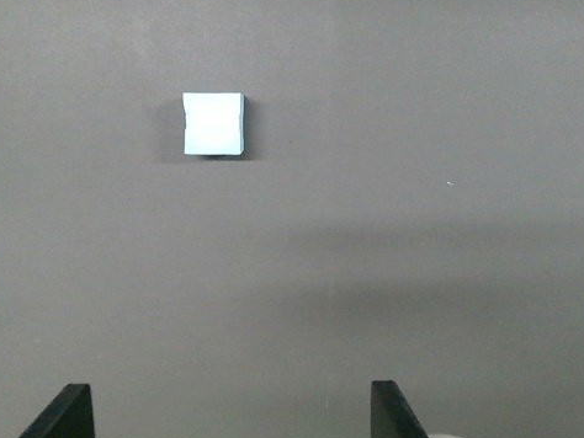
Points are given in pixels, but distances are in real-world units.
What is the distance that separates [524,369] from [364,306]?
23.2cm

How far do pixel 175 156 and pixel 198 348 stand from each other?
0.813 feet

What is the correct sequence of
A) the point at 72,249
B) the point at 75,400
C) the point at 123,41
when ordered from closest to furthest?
the point at 75,400, the point at 123,41, the point at 72,249

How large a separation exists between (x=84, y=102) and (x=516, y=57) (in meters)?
0.488

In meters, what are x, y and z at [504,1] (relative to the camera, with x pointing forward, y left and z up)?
(0.532, -0.228, 0.234)

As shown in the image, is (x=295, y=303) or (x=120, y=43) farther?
(x=295, y=303)

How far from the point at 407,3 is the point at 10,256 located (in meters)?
0.552

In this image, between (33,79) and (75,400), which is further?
(33,79)

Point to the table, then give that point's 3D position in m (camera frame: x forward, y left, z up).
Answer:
(233, 405), at (0.628, 0.079, -0.250)

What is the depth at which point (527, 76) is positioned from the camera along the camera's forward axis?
551 mm

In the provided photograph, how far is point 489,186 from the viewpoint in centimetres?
57.7

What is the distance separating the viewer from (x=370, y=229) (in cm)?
58.2

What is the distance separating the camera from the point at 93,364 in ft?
1.991

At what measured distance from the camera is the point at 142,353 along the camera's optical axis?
606 mm

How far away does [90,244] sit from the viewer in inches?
22.47

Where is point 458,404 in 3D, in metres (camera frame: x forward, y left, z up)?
(0.641, -0.222, -0.248)

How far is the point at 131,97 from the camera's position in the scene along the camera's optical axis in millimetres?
536

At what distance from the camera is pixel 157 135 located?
0.547 meters
